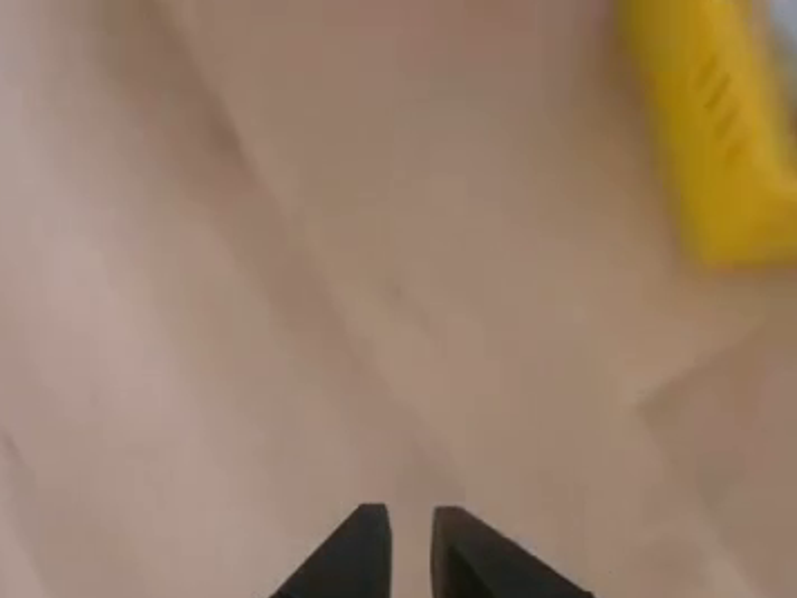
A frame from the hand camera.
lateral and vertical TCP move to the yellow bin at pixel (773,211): 73 mm right and 42 mm up
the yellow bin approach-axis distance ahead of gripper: 52 mm
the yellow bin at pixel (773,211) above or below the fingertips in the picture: above
